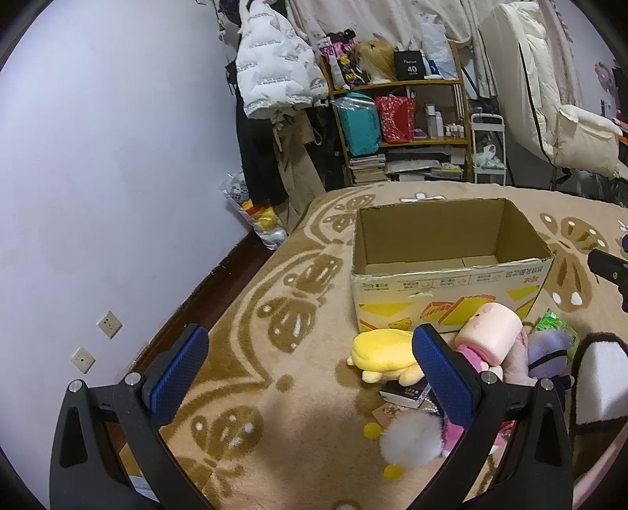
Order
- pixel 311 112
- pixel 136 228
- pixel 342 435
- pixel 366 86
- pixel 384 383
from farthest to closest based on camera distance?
pixel 311 112 > pixel 366 86 > pixel 136 228 > pixel 384 383 > pixel 342 435

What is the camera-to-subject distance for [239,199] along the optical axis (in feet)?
3.854

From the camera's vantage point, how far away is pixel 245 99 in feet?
2.536

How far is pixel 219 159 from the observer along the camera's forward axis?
3.792 feet

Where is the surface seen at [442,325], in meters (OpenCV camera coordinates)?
(0.160, 0.084, 0.255)

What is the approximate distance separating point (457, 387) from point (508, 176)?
5.539 feet

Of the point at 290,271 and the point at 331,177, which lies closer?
the point at 290,271

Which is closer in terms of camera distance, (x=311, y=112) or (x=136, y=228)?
(x=136, y=228)

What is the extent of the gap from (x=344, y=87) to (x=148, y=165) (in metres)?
0.986

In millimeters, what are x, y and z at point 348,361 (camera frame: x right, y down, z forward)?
(45, 125, 266)

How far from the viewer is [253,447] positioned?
0.192 m

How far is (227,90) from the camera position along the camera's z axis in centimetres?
110.8

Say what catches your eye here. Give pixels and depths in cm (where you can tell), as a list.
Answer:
- purple-haired doll (546,353)
- pink roll-shaped plush (491,339): 17.0 cm
- white pompom (412,441): 14.2 cm
- yellow plush (383,353): 19.9 cm
- empty cardboard box (451,289): 21.5 cm

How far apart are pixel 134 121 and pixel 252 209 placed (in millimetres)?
753

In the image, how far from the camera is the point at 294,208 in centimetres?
130.0

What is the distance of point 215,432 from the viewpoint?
222 millimetres

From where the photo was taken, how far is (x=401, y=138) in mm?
1069

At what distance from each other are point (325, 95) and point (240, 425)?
123.6cm
